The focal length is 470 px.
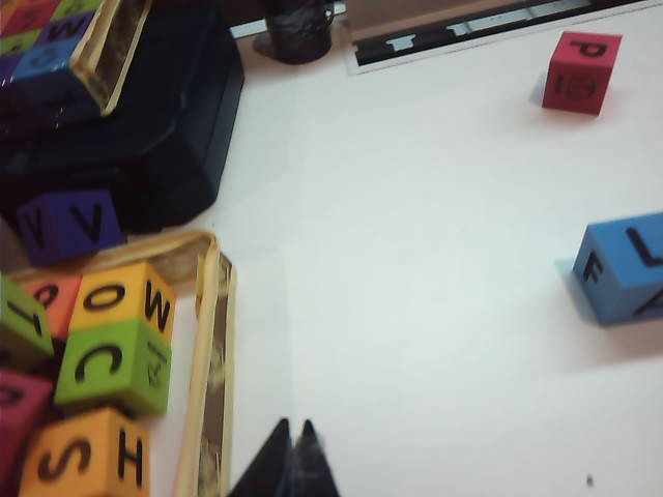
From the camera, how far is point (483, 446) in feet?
0.894

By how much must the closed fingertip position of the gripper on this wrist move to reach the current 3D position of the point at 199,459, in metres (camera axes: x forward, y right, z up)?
(0.166, -0.068, -0.078)

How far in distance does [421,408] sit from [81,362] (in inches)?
8.51

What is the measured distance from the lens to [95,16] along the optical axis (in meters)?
0.424

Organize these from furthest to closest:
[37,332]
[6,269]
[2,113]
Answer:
1. [6,269]
2. [2,113]
3. [37,332]

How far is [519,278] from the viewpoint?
13.27 inches

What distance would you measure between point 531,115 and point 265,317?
307 mm

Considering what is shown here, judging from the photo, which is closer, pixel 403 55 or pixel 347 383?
pixel 347 383

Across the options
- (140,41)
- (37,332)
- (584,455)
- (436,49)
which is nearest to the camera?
(584,455)

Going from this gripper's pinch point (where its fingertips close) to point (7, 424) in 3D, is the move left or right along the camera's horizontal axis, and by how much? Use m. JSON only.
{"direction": "left", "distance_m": 0.163}

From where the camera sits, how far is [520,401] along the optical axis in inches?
11.20

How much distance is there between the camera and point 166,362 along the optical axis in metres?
0.338

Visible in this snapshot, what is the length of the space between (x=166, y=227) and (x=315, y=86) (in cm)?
23.8

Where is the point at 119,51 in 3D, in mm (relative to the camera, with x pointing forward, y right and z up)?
(448, -209, 188)

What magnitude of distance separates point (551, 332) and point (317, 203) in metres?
0.218

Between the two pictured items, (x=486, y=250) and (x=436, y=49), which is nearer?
(x=486, y=250)

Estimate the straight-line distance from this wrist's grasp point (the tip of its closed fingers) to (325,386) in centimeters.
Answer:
22.5

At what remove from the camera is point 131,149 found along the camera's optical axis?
0.376 meters

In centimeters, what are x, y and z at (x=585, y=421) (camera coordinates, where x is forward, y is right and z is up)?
(27.1, 14.1, -9.9)

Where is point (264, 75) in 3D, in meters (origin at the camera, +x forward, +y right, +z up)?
(0.580, -0.093, 0.215)

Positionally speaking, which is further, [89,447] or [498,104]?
[498,104]

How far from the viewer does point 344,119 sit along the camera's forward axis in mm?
493

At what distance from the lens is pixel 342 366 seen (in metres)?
0.320

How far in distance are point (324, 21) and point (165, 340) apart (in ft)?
1.364

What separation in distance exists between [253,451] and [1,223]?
378mm

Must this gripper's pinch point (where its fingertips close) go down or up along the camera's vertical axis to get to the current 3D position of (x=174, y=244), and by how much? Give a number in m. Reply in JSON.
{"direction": "up", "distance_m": 0.042}

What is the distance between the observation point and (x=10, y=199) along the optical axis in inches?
15.85
